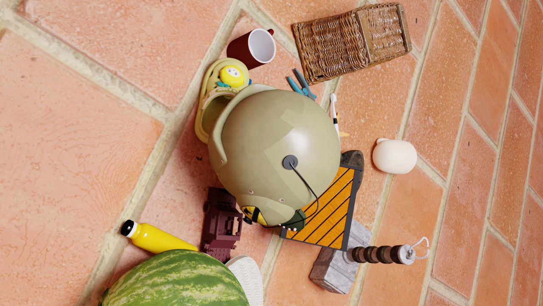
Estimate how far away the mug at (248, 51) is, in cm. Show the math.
Edges: (226, 49), (275, 49)
Physical size across the line of sight ≈ 10.7 cm
Size in pixels = 275 - 226 = 49 px
Focal length ≈ 390 px
Distance = focal length × physical size / size in pixels = 390 × 10.7 / 49 = 85.2 cm
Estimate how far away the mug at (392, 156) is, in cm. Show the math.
Edges: (372, 156), (417, 156)
Physical size across the line of sight ≈ 13.1 cm
Size in pixels = 417 - 372 = 45 px
Distance = focal length × physical size / size in pixels = 390 × 13.1 / 45 = 113.5 cm
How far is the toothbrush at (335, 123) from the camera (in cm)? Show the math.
Edges: (335, 95), (340, 146)
Physical size across the line of sight ≈ 13.2 cm
Size in pixels = √((340 - 335)² + (146 - 95)²) = 51 px
Distance = focal length × physical size / size in pixels = 390 × 13.2 / 51 = 100.9 cm
